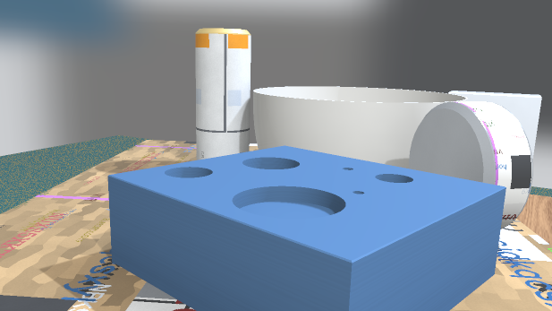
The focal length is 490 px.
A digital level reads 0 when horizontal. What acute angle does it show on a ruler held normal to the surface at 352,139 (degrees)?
Approx. 5 degrees

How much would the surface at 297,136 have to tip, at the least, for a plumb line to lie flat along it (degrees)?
Approx. 6 degrees

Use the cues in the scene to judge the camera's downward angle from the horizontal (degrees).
Approx. 11 degrees

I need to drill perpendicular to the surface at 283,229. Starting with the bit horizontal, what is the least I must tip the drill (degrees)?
Approx. 90 degrees

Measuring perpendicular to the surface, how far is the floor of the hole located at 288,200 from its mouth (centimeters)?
Approx. 0.8 cm

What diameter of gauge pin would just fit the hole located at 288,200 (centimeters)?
Approx. 5.0 cm

